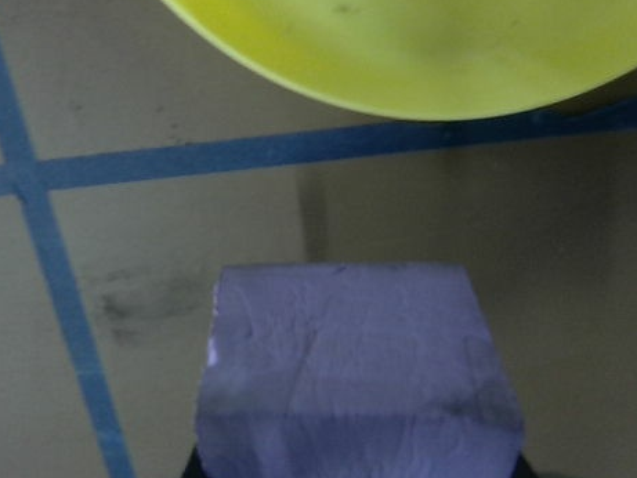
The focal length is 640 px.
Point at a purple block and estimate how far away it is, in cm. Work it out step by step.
Position in the image: (358, 410)
Opposite edges: (199, 399), (514, 399)
Size in the image = 514 - 199 = 315 px
Actual size ≈ 5.8 cm
Distance from the camera = focal length × actual size / size in the image = 640 × 5.8 / 315 = 11.8 cm
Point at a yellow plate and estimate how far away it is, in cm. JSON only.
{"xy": [493, 22], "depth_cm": 17.4}
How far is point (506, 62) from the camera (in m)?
0.174
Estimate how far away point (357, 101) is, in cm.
16.7
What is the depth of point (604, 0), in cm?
16.8
